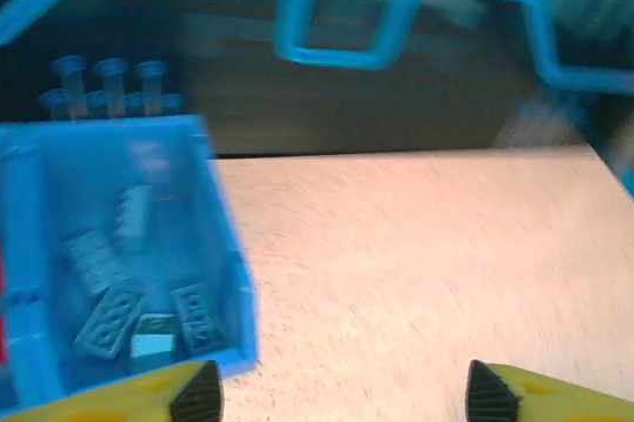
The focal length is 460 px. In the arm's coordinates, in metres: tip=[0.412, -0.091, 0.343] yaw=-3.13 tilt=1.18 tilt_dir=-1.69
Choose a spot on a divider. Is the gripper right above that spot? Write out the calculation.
Divider: pixel (23, 267)
Spot straight below the gripper: below the picture
Error right in the picture ≈ -0.164 m
Error up in the picture ≈ 0.139 m
Picture right, in the arm's axes = (cos(yaw), sin(yaw)) = (cos(-3.13), sin(-3.13)) = (-1.000, -0.012)
Picture up, in the arm's axes = (-sin(yaw), cos(yaw)) = (0.012, -1.000)
Move = error right * picture right + error up * picture up = -0.164 * (-1.000, -0.012) + 0.139 * (0.012, -1.000) = (0.166, -0.137) m
Goal = tip + move = (0.412, -0.091) + (0.166, -0.137) = (0.578, -0.228) m
Distance to move = sqrt(0.166^2 + (-0.137)^2) = 0.215 m
Lined up (within 0.02 m)? 0.215 >= 0.02, so no
